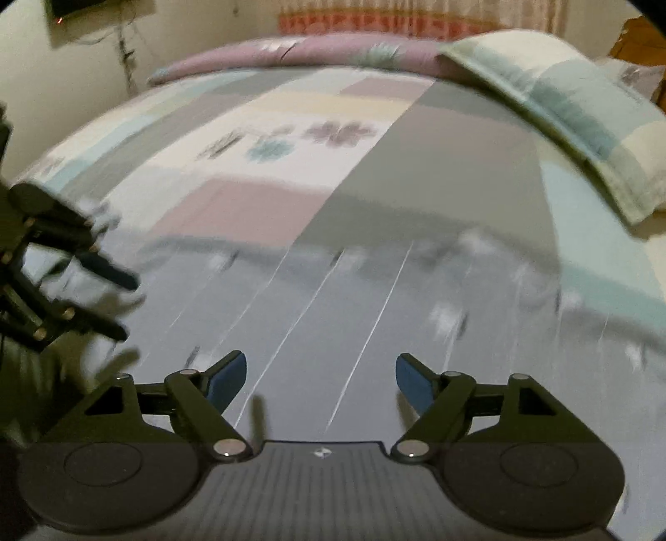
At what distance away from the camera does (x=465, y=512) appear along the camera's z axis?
1.37 inches

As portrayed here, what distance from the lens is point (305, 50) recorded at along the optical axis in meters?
0.788

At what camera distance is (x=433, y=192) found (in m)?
0.309

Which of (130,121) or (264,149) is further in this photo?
(130,121)

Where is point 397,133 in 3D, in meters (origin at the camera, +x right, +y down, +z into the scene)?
(0.108, -0.230, 0.418)

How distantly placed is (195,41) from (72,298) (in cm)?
242.3

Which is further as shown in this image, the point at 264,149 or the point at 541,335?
the point at 264,149

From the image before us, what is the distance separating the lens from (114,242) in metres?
0.289

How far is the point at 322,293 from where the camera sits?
225 millimetres

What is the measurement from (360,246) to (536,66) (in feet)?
1.949

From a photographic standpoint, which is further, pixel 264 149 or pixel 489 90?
pixel 489 90

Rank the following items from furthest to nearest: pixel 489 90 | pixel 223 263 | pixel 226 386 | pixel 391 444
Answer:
pixel 489 90 > pixel 223 263 > pixel 391 444 > pixel 226 386

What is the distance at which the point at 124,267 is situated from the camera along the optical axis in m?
0.261

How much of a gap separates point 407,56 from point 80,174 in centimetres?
88.5

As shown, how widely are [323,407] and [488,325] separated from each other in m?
0.126

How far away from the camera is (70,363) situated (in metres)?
0.196

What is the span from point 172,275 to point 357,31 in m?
2.544

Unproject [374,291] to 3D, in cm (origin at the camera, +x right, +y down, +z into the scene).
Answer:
(3.5, 0.3, 22.3)

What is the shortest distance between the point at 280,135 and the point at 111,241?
0.294 meters

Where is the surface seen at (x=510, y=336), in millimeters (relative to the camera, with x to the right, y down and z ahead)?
(130, 35, 189)

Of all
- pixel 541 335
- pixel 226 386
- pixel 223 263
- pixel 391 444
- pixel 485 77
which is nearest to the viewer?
pixel 226 386

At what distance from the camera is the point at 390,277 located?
22.9cm

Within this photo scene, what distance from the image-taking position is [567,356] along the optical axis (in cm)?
17.1
